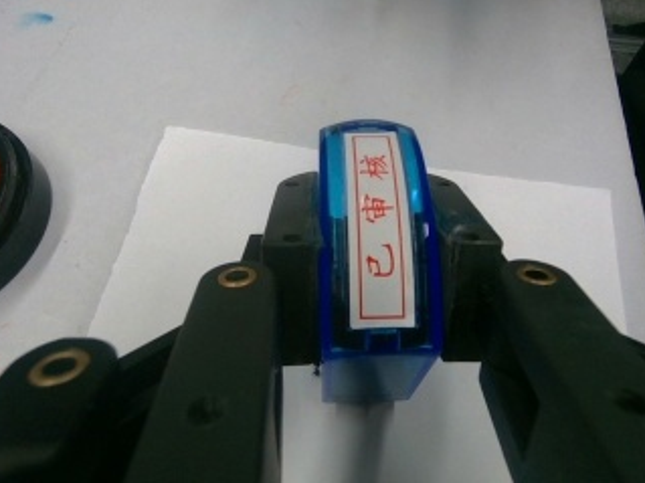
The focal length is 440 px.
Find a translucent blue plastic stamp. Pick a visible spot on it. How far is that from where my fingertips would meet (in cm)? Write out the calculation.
Where the fingertips would meet: at (361, 221), depth: about 10.8 cm
Translucent blue plastic stamp: at (381, 296), depth: about 8.4 cm
Ahead = object depth - fingertip depth = 8.4 - 10.8 = -2.4 cm
Right of the fingertips: about 0.3 cm
Down from the fingertips: about 1.5 cm
Total distance = sqrt(ahead^2 + right^2 + down^2) = sqrt((-2.4)^2 + 0.3^2 + 1.5^2) = 2.8 cm
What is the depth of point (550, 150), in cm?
15.0
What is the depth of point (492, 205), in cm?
14.0
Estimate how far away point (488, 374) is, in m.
0.083
